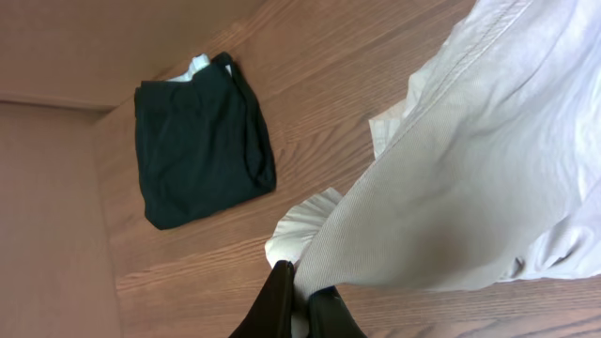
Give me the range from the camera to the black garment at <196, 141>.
Roughly 522 mm from the viewpoint.
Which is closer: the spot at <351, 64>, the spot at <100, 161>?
The spot at <351, 64>, by the look of it.
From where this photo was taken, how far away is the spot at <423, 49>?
I'd estimate 391 mm.
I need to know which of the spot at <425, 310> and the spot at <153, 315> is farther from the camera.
The spot at <153, 315> sits farther back.
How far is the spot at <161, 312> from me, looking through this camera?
608 mm or so.
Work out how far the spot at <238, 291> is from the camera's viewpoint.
I'd say 518 mm.
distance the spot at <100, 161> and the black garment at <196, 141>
Somewhere around 372 mm.
